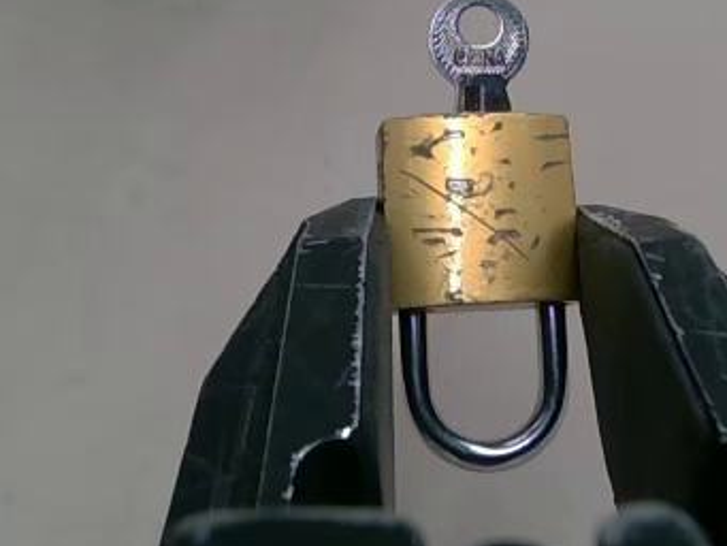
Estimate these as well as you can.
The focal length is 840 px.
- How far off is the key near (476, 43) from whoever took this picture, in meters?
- 0.117 m
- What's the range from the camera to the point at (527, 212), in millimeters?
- 99 mm
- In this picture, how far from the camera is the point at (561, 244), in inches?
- 4.0 in
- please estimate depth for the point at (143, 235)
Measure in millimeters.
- 181 mm
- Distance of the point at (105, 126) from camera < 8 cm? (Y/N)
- N
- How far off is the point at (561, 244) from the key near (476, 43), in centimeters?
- 3.5 cm
